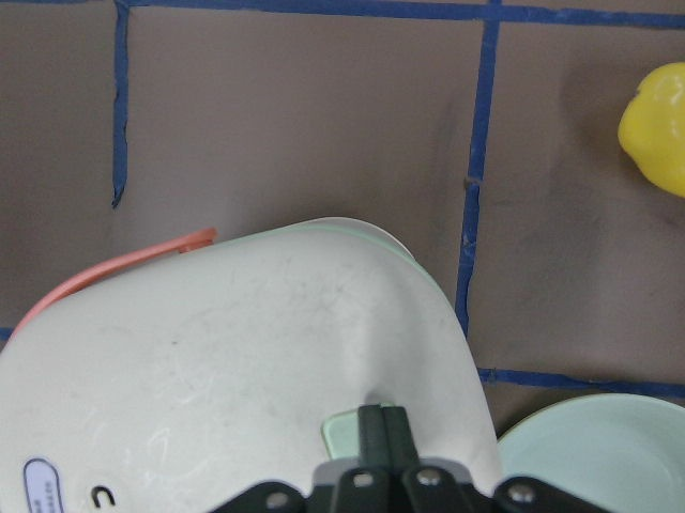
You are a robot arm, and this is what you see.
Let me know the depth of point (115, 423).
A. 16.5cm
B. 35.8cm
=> A
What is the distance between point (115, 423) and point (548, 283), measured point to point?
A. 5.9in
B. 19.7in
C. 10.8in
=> C
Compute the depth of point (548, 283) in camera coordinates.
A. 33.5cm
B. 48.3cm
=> A
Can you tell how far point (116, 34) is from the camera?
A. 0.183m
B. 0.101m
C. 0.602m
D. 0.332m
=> D
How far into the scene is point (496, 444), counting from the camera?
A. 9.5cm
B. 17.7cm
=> B
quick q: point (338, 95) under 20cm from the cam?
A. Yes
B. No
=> B
